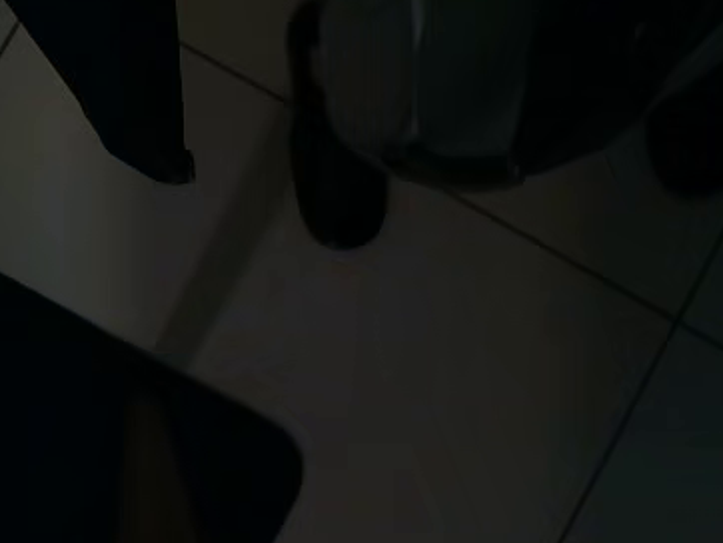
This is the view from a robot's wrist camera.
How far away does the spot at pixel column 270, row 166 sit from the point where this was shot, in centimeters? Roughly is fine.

59 centimeters.

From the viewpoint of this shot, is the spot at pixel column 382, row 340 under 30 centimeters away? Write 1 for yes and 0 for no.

0

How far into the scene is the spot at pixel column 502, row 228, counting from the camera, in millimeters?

613 millimeters.

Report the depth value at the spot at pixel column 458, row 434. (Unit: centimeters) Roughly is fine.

62 centimeters.

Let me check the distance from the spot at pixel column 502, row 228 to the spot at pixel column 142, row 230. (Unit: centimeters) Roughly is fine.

27 centimeters.

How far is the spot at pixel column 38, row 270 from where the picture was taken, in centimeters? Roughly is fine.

58 centimeters.

